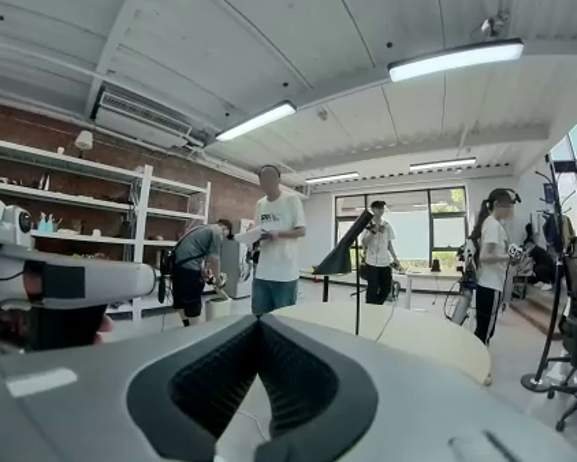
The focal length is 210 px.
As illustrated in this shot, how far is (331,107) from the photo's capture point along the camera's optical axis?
7.253ft

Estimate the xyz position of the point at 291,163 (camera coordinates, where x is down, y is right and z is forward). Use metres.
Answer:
(-1.360, 0.086, 4.031)

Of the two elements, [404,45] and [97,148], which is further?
[97,148]

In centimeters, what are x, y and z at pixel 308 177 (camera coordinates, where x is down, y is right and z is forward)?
(-123.7, 47.1, 466.7)

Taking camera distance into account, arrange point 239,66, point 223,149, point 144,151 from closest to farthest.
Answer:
point 239,66 → point 144,151 → point 223,149

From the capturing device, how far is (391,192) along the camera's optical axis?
467.0 cm

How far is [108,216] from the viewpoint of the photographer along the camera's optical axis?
203.1cm

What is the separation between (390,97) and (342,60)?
31.22 inches

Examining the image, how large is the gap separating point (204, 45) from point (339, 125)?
1928mm

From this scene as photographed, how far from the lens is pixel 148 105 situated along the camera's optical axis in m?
1.838

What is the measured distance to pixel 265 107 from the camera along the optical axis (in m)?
2.205

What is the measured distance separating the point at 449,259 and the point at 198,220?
501.8cm

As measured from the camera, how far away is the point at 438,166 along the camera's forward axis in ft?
9.300

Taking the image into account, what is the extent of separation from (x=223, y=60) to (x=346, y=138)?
2.106 metres

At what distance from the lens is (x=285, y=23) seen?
112.3 centimetres

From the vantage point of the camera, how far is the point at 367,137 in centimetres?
288.3

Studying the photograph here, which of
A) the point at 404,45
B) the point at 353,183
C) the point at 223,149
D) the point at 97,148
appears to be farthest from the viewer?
the point at 353,183

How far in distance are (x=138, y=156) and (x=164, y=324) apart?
2.291 m

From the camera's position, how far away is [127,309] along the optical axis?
6.053 feet

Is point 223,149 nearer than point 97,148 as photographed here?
No

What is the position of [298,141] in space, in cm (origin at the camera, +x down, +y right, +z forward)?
(-140.8, 18.4, 309.2)

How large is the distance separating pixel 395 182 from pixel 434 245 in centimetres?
162.8
